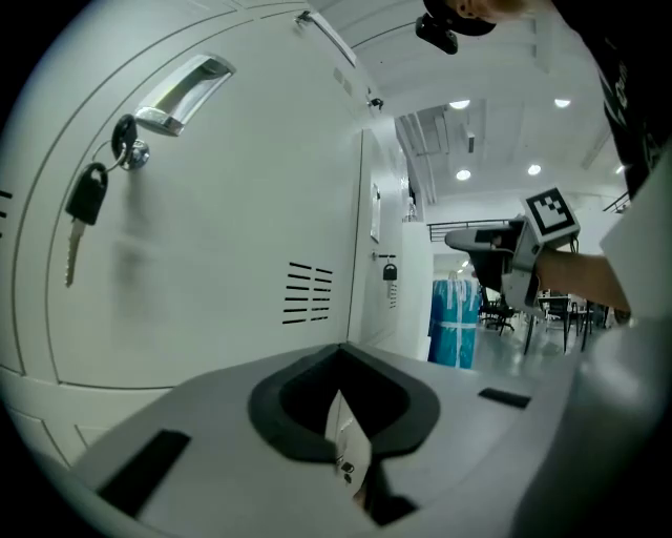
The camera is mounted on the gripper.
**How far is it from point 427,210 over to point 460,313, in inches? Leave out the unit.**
234.5

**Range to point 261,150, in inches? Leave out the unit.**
4.6

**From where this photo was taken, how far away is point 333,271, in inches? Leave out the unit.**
7.9

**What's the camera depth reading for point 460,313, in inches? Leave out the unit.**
46.7

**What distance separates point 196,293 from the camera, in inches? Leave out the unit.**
3.3

